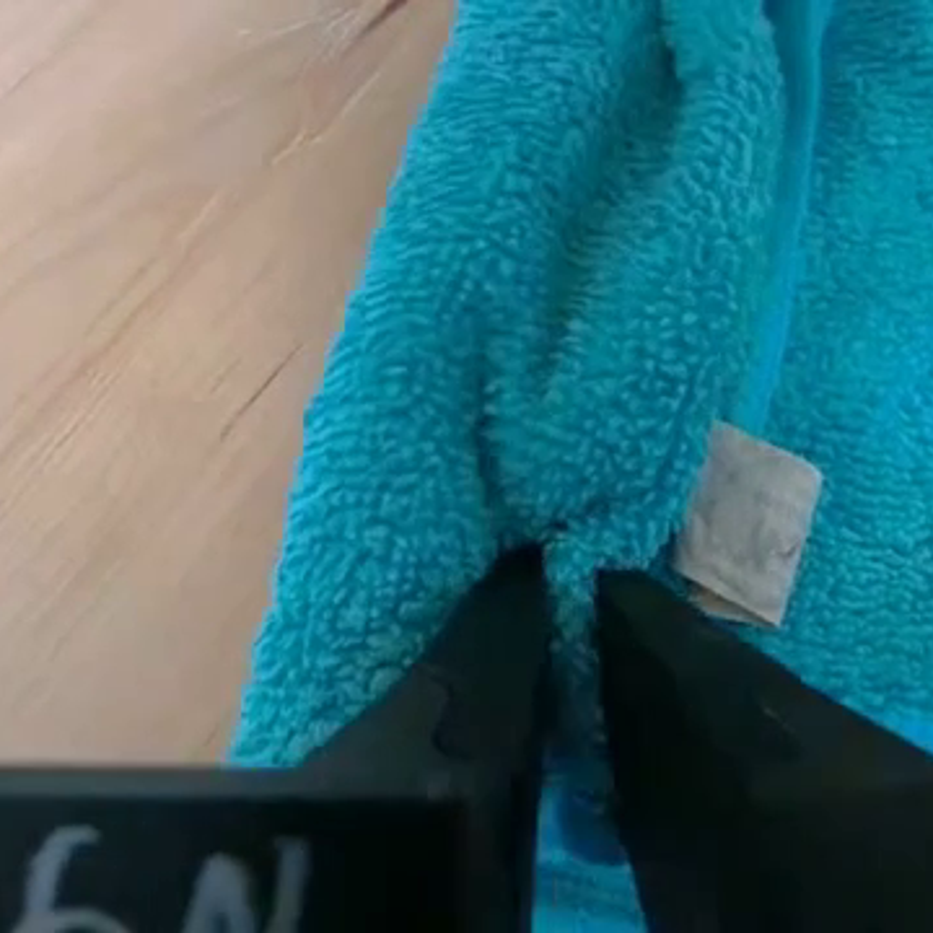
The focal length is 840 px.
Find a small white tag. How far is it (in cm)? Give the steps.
Location: (742, 535)
Endpoints: (690, 509), (801, 545)
Apparent size = sqrt((801 - 690)^2 + (545 - 509)^2) = 117 px
Real size ≈ 1.6 cm
Depth = focal length * real size / apparent size = 840 * 1.6 / 117 = 11.5 cm
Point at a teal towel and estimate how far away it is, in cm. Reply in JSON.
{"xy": [846, 224], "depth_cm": 13.0}
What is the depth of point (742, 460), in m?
0.116
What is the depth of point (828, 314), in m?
0.126
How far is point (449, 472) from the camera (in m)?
0.103
